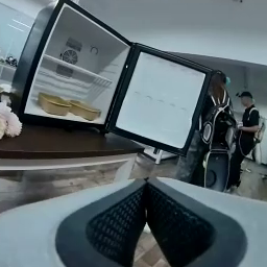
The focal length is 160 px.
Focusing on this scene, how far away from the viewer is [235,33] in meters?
2.090

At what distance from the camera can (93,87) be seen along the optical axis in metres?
0.868

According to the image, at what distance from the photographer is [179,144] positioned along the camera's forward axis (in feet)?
2.438

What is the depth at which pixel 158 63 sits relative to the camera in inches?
27.71

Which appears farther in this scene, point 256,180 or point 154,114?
point 256,180

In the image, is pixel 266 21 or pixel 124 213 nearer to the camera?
pixel 124 213

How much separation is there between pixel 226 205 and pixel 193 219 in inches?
0.81

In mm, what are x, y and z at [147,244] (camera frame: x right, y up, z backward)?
(89, -834, -1094)

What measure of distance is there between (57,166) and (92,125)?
11.83 inches

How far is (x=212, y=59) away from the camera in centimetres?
247.2

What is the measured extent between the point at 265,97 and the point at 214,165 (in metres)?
5.421

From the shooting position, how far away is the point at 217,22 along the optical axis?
7.397 ft

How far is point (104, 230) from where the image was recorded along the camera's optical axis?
0.078 metres

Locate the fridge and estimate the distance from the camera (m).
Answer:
[68, 76], 0.775 m

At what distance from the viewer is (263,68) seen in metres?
1.962

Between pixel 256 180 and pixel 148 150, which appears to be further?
pixel 256 180

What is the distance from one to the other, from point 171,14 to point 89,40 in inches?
124.28

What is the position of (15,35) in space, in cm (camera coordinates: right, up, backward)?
(-328.6, 246.3, -319.0)
